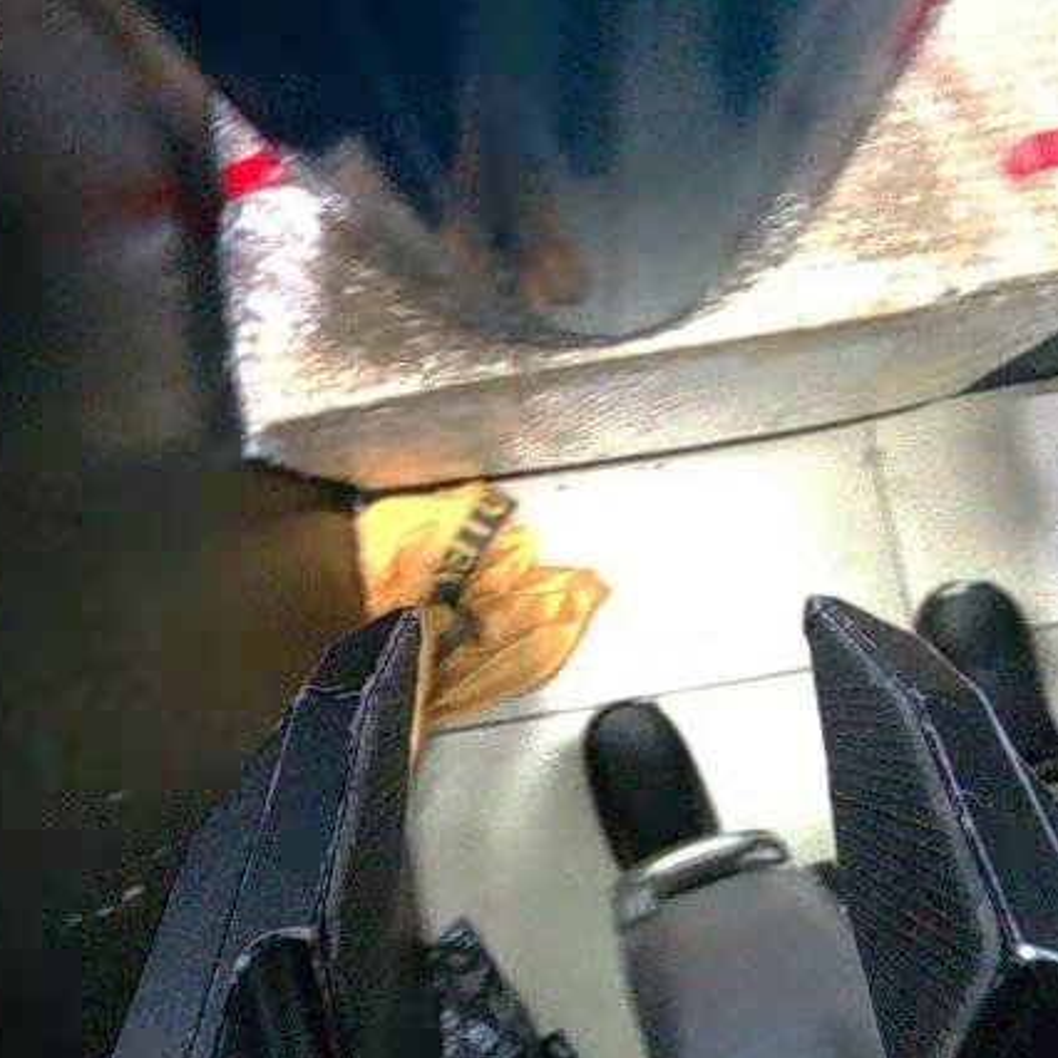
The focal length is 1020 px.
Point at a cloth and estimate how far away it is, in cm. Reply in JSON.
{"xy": [505, 617], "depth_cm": 64.7}
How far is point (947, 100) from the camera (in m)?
0.403
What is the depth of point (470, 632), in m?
0.643
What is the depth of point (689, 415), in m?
0.541
